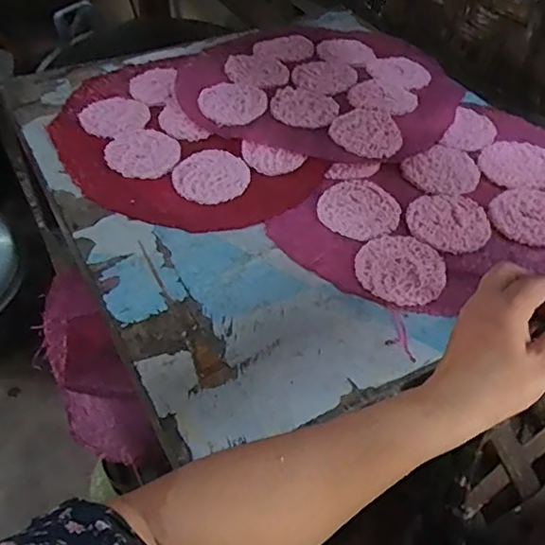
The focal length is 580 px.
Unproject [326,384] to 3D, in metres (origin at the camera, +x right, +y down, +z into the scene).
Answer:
(0.042, 0.086, 0.441)

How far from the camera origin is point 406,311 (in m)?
0.491

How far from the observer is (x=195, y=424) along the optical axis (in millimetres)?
417

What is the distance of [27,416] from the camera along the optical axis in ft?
4.811

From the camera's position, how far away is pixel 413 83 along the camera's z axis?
71.8 cm

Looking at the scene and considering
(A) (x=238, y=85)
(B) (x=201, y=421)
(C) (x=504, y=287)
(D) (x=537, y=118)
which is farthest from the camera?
(D) (x=537, y=118)

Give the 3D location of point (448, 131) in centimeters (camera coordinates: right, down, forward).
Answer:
(20.2, -16.2, 65.9)

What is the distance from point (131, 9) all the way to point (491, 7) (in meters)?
1.182

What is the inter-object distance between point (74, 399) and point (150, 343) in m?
0.287

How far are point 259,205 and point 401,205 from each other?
0.465ft

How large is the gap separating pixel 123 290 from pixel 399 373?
241 millimetres

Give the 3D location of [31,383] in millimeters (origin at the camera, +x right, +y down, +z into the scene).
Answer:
(-609, 281, 1457)

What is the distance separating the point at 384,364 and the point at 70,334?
0.428 m

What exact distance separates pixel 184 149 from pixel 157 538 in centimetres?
42.5

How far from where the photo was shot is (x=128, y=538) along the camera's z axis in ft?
0.932

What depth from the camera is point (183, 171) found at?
0.602 meters

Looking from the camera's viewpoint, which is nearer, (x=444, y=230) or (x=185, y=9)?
(x=444, y=230)

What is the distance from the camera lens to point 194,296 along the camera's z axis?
49.8 cm

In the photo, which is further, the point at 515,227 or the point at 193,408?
the point at 515,227

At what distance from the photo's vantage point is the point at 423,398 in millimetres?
337

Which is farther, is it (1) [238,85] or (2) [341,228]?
(1) [238,85]

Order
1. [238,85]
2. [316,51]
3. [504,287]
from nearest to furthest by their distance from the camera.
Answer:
1. [504,287]
2. [238,85]
3. [316,51]

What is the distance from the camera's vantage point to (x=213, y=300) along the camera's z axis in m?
0.496
